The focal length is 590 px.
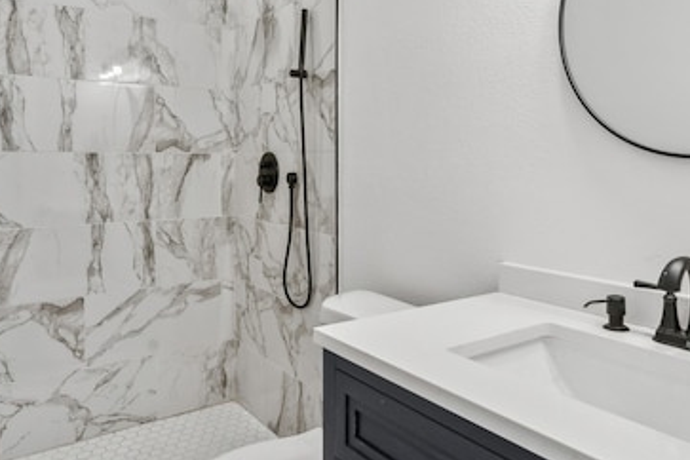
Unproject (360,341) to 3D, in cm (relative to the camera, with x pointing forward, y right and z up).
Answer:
(116, 3, -21)

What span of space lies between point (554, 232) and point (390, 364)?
1.95 ft

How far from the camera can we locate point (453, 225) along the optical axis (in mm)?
1693

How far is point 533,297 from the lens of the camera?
1.44 m

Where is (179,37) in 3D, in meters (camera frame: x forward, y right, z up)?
(2.75, -0.78, 0.92)

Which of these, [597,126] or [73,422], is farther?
[73,422]

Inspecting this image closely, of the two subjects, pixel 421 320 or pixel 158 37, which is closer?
pixel 421 320

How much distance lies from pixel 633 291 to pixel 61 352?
2.31 m

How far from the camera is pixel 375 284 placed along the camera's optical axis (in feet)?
6.70

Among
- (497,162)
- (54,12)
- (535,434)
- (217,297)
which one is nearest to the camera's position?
(535,434)

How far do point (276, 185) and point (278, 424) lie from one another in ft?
3.38

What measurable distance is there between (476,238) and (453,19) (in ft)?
2.03

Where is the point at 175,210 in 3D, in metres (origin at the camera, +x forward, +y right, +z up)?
(2.82, -0.79, 0.10)

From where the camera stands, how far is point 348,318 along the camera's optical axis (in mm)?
1753

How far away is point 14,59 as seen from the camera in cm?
239

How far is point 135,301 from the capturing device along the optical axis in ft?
9.11

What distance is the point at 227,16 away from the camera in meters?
2.87

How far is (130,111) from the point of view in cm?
266

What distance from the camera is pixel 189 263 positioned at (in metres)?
2.89

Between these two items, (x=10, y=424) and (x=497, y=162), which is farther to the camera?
(x=10, y=424)

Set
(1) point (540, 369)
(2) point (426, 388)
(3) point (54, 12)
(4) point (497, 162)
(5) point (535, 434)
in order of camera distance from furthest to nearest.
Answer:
(3) point (54, 12), (4) point (497, 162), (1) point (540, 369), (2) point (426, 388), (5) point (535, 434)

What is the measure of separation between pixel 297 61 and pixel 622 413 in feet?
5.75

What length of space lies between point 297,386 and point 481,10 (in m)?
1.65
